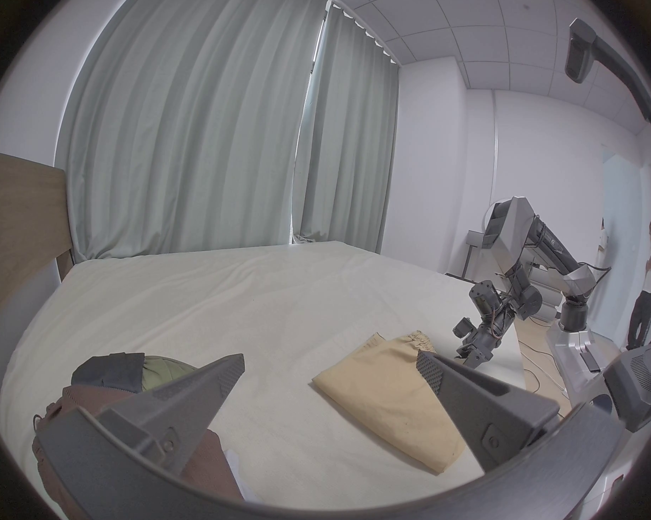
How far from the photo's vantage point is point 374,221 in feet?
7.011

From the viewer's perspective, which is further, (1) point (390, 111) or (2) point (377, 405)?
(1) point (390, 111)

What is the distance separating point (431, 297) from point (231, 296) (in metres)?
0.760

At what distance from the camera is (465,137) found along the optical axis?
1.761 meters

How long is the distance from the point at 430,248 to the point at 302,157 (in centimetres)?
167.3

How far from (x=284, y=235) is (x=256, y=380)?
1.222m

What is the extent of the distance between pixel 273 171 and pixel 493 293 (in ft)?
4.369

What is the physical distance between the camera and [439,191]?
1.795 m

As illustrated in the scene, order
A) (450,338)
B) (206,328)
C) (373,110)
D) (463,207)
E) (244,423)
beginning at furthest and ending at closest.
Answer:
(463,207) → (373,110) → (450,338) → (206,328) → (244,423)

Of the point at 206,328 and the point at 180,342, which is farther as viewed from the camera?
the point at 206,328

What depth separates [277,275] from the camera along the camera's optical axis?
761 mm

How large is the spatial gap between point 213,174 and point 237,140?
0.832ft

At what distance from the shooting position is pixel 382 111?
5.564ft

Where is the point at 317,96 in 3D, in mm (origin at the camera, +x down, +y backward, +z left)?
(-1297, -1167, 65)

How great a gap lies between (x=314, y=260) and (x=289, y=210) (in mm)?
543

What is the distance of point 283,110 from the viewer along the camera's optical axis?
1057mm

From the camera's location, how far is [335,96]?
4.094ft

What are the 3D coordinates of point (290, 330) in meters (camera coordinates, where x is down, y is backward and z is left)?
(0.171, -0.421, 0.084)

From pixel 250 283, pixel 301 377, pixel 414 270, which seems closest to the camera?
pixel 301 377

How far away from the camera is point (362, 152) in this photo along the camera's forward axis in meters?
1.694

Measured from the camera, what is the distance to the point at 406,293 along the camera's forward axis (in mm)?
729

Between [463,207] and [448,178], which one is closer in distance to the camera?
[448,178]

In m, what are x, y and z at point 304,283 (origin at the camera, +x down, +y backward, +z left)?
(0.092, -0.715, 0.083)
